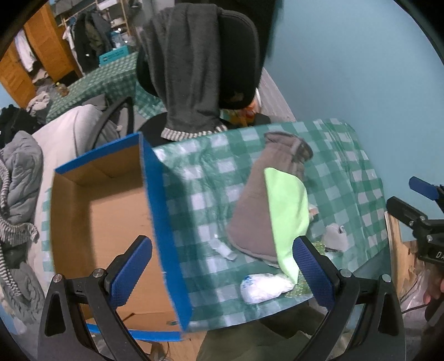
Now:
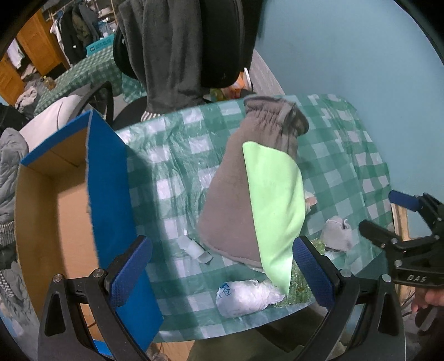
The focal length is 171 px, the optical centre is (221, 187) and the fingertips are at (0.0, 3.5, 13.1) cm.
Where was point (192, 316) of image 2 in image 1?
[218, 306]
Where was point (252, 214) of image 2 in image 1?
[270, 221]
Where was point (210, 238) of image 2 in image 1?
[237, 240]
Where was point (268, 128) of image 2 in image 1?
[283, 157]
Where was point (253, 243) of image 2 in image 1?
[271, 243]
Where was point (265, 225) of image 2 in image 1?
[280, 229]
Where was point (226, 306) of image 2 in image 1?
[249, 294]
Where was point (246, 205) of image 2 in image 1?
[266, 214]
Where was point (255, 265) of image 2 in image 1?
[272, 260]
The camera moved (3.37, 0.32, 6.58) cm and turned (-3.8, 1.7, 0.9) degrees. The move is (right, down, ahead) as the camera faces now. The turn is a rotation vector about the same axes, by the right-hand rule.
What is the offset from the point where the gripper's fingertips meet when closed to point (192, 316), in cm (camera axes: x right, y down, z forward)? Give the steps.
Match in image 1: (218, 306)
Lens distortion: too large to triangulate
Depth by eye ≈ 19.7 cm
Right of the camera ≈ -4.2 cm
Down from the camera ≈ 19.1 cm
From the fingertips = (right, down, depth) - fingertips = (-4.2, 19.1, 19.7) - (0.0, 3.5, 13.1) = (-4.2, 15.6, 6.6) cm
Between the fingers? no
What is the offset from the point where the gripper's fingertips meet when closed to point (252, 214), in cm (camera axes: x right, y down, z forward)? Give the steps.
Match in image 1: (270, 221)
Lens distortion: too large to triangulate
Depth by eye ≈ 18.5 cm
Right of the camera ≈ 3.5 cm
Down from the camera ≈ 3.0 cm
From the fingertips = (right, down, depth) - fingertips = (3.5, 3.0, 18.5) - (0.0, 3.5, 13.1) = (3.5, -0.5, 5.4) cm
Between the fingers? no
